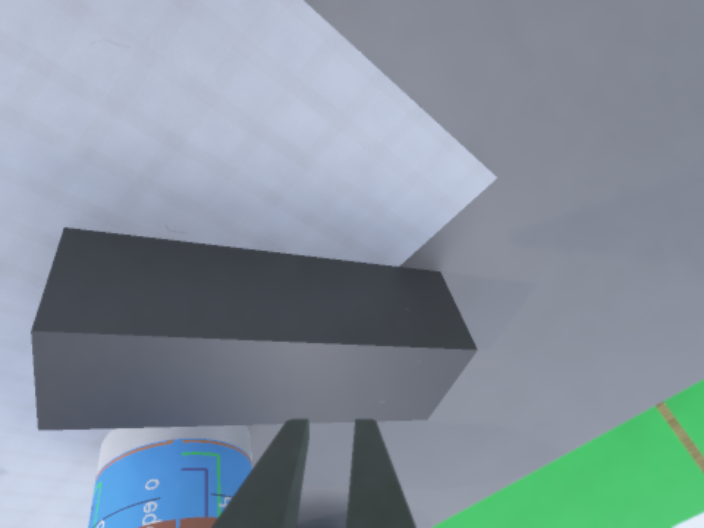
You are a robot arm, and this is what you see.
What depth does the camera see the point at [553, 217] at (millimetres)? No need to be exact. -> The point at [553, 217] sits about 192 millimetres away.
Range to the block at [236, 336] (millimetres)? No need to be exact. -> Roughly 143 millimetres from the viewpoint.
Which lies at a shorter distance from the camera: the point at [333, 267] or the point at [157, 269]? -> I'd say the point at [157, 269].
